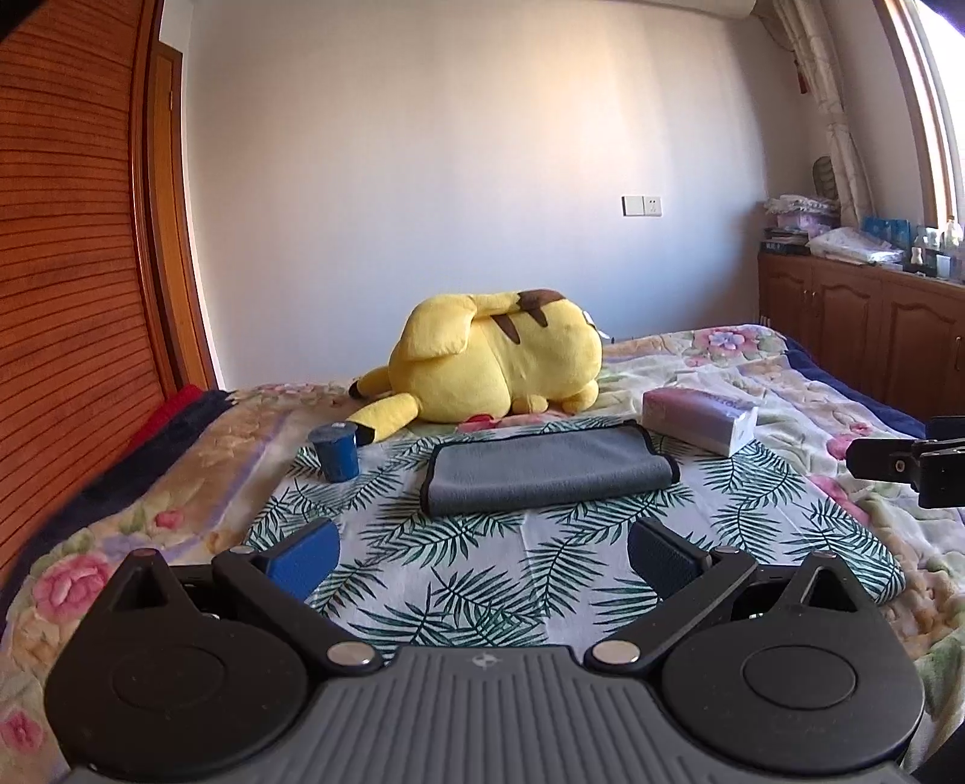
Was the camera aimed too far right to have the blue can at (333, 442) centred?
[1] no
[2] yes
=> [2] yes
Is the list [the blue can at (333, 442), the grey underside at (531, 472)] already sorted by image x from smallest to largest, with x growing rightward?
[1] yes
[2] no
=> [1] yes
